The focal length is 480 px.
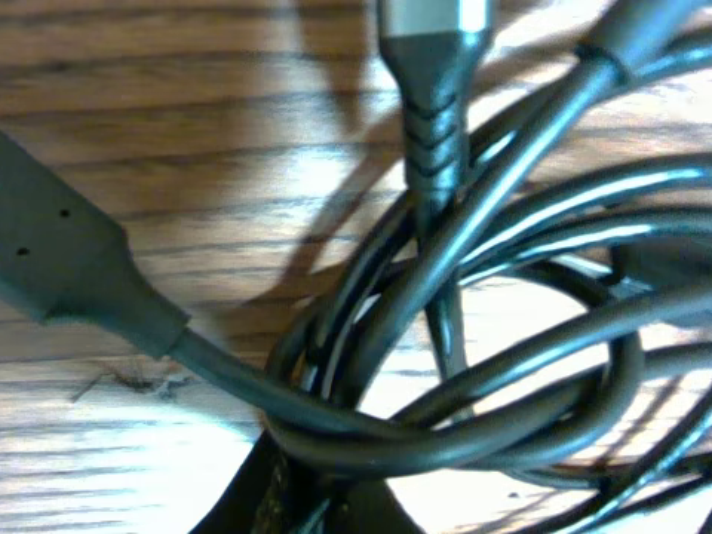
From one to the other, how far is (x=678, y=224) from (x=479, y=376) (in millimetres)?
46

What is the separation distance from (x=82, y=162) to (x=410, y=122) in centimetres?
4.4

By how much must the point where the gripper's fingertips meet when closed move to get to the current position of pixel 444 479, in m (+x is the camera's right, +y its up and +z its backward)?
(0.030, -0.017, -0.021)

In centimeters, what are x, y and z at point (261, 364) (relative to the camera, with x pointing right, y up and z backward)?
(-1.7, -1.7, -8.6)

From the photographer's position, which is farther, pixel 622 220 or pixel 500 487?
pixel 500 487

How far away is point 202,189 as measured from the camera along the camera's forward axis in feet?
0.223

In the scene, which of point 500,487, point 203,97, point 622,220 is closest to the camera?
point 203,97

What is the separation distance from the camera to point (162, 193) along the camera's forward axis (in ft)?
0.219

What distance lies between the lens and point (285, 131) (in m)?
0.067

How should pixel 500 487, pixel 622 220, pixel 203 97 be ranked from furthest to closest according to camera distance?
1. pixel 500 487
2. pixel 622 220
3. pixel 203 97

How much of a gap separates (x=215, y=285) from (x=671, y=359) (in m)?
0.075

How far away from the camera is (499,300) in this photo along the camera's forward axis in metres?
0.093

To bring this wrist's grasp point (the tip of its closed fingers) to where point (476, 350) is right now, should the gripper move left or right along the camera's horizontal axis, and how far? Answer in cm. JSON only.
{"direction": "right", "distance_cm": 3.3}

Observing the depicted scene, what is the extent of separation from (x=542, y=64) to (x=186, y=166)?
0.177ft

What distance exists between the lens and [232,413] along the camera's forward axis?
0.089 meters

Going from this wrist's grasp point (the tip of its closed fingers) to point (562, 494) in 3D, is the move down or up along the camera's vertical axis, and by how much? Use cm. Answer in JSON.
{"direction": "down", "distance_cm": 2.5}

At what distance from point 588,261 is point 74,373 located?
91 millimetres

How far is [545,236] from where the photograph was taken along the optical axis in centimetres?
8.0

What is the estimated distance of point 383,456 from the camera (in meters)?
0.064

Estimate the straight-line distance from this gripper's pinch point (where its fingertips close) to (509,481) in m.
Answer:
0.058

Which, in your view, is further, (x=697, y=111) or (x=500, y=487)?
(x=500, y=487)

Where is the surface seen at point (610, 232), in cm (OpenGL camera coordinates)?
(4.1, 0.6, -8.2)

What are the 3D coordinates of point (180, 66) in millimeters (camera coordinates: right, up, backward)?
(-23, 26, -60)

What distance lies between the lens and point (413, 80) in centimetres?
5.5

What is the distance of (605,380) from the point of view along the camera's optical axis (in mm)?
69

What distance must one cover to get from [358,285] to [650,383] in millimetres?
85

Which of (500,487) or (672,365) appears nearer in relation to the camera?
(672,365)
